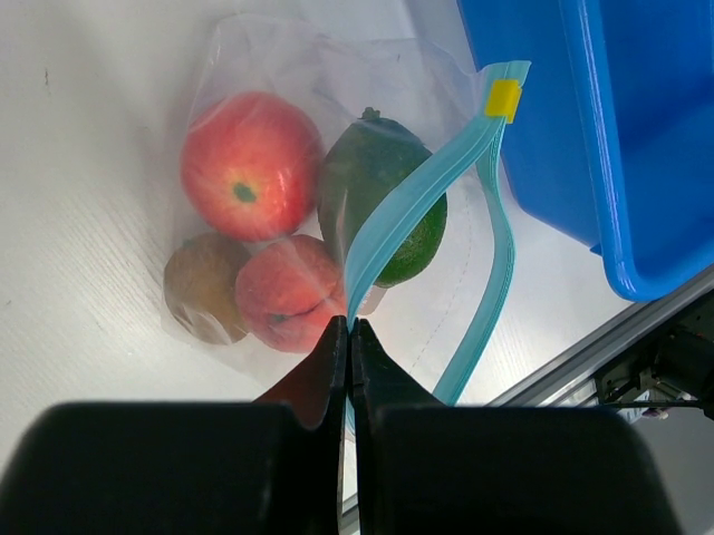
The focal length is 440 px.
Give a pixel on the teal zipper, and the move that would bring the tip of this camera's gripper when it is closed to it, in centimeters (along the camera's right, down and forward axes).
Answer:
[415, 198], offset (2.0, -4.2, -1.2)

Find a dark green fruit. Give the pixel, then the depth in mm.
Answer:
(357,167), 202 mm

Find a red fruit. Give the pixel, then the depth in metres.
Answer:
(251, 165), 0.207 metres

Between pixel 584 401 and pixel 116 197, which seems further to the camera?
pixel 584 401

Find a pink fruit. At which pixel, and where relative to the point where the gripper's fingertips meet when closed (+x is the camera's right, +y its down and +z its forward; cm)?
[288,292], offset (-3.3, -0.9, 6.8)

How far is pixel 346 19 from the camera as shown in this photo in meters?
0.274

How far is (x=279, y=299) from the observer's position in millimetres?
218

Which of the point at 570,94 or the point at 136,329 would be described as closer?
the point at 570,94

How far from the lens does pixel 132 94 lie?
245mm

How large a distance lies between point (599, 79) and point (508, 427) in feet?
0.744

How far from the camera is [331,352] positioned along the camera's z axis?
0.358 feet

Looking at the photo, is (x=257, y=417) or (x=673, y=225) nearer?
(x=257, y=417)

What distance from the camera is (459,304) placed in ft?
1.237

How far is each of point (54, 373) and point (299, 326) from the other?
0.576 feet

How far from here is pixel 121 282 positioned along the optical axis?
0.273 metres

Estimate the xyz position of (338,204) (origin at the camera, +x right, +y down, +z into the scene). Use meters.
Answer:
(-0.009, -0.031, 0.205)

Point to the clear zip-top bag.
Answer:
(279,56)

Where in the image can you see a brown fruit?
[203,288]

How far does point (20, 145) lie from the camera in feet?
0.766

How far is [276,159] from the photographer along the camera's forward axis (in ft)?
0.684

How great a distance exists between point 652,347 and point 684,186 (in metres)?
0.235

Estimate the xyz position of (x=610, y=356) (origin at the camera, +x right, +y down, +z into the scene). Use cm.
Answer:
(27.7, 9.3, 47.4)

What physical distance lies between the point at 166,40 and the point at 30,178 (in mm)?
108
